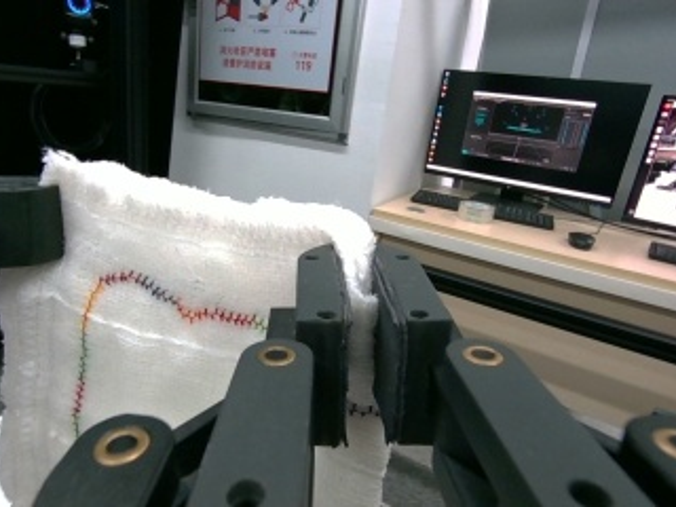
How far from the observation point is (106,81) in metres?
1.326

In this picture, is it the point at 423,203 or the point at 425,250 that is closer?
the point at 425,250

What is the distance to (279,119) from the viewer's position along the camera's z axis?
1.405 meters

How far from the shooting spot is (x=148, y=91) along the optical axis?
1364 millimetres

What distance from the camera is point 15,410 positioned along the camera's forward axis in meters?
0.131

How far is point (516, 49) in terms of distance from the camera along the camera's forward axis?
1.656 metres

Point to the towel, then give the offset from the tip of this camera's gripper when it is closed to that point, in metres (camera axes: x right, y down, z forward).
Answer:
(172, 339), offset (-0.048, 0.017, 0.009)

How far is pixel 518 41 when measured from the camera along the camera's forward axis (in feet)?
5.397

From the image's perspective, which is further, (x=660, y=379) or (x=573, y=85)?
(x=573, y=85)

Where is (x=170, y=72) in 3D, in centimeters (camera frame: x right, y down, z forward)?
(-49.6, -53.3, 132.4)

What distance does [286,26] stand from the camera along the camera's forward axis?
132.6 cm

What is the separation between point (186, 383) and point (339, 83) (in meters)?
1.285

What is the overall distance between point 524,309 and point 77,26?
134.9 centimetres

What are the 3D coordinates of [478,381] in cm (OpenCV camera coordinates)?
(1.9, 1.8, 6.5)

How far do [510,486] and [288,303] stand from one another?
0.072 m

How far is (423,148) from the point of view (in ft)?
5.359

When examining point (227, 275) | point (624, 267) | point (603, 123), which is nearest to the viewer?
point (227, 275)

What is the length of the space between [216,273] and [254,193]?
1.449 metres
